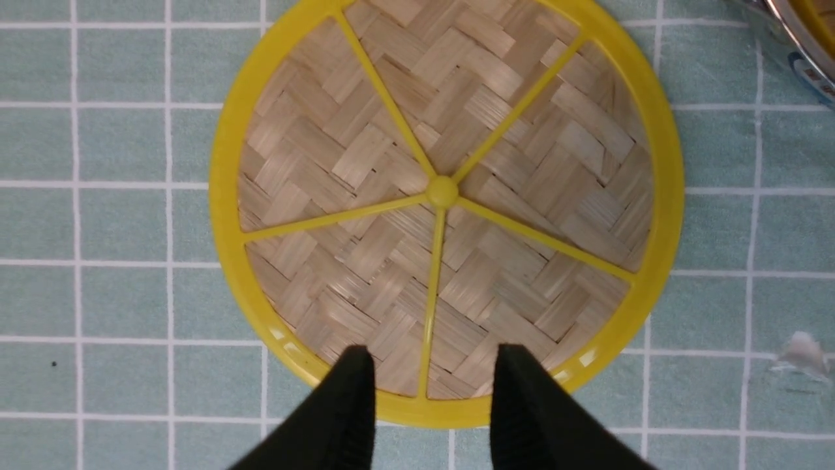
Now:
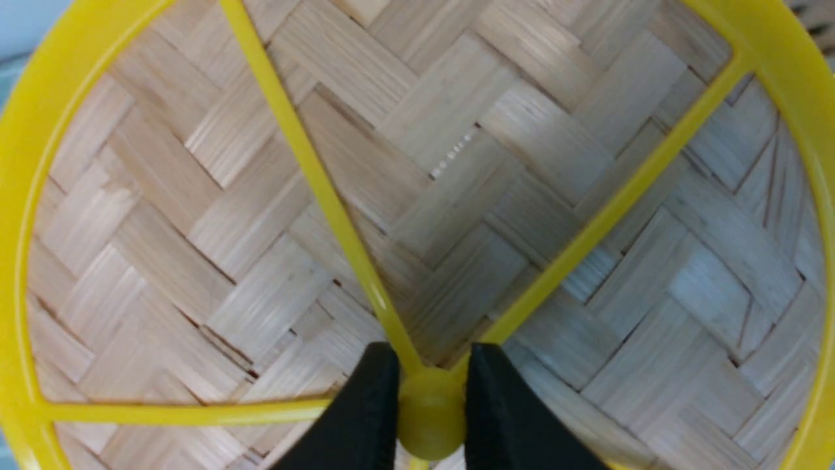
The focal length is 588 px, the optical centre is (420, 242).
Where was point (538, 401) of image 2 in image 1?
on the gripper
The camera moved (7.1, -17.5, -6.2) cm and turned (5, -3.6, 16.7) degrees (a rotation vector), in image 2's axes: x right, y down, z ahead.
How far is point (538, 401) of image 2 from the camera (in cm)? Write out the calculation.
Same point in image 1: it moves with the camera, so can't triangulate
Estimated depth ~ 9.2 cm
